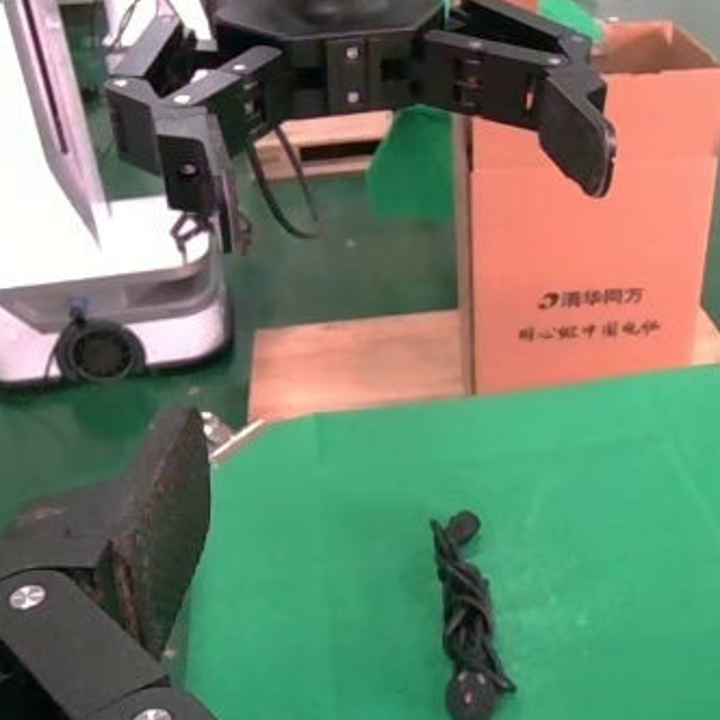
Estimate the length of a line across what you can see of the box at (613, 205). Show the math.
True span ≈ 38.9 cm
Edges: (457, 209), (711, 203)
Span in the image = √((711 − 457)² + (209 − 203)²) = 254 px
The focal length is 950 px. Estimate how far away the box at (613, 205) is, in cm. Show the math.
Distance = focal length × true span / span in the image = 950 × 38.9 / 254 = 145.5 cm
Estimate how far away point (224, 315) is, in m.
2.146
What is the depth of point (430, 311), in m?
2.227
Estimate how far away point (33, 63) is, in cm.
182.6
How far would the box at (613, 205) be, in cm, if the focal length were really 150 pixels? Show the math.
Distance = focal length × true span / span in the image = 150 × 38.9 / 254 = 23.0 cm
